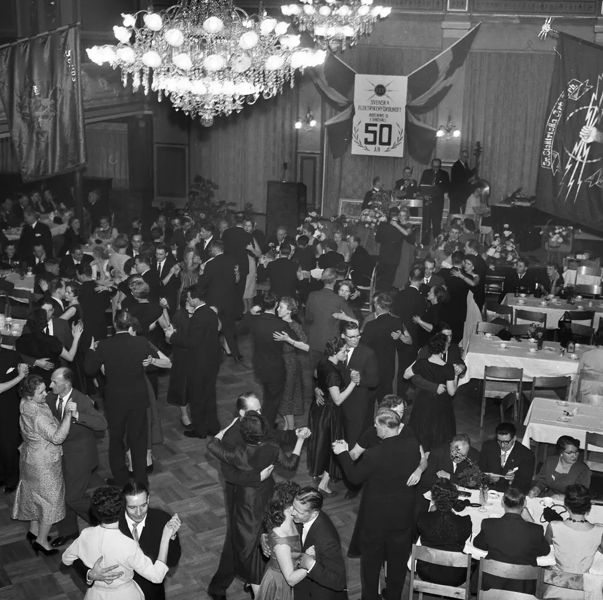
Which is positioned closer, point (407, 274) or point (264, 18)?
point (264, 18)

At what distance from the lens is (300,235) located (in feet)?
35.5

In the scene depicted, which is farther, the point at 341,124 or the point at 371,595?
the point at 341,124

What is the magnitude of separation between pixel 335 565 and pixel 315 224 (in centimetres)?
787

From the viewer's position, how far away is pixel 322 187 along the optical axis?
1622 cm

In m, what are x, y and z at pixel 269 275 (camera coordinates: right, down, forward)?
(-0.35, -0.27, 8.97)

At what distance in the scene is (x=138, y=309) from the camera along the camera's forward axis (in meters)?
6.88

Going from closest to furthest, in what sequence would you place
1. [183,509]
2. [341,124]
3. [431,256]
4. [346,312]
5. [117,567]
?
1. [117,567]
2. [183,509]
3. [346,312]
4. [431,256]
5. [341,124]

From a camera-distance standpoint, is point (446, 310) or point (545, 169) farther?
point (545, 169)

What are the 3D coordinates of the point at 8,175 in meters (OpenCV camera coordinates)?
(-5.83, -2.48, 16.50)

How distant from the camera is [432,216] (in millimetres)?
14119

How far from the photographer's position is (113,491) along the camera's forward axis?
12.9 ft

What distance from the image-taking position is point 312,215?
11.9 meters

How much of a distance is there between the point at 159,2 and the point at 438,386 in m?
12.1

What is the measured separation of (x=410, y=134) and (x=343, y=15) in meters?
4.85

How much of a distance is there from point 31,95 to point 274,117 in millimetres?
6554

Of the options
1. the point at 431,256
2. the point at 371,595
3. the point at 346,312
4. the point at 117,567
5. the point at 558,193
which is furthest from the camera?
the point at 558,193

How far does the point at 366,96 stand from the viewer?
1522cm

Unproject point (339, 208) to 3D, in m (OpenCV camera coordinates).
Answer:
(0.74, -1.77, 15.97)

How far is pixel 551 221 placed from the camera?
13.9 m

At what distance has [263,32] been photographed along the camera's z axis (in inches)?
260

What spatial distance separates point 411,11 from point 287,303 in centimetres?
1013

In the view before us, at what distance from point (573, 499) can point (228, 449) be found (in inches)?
75.6
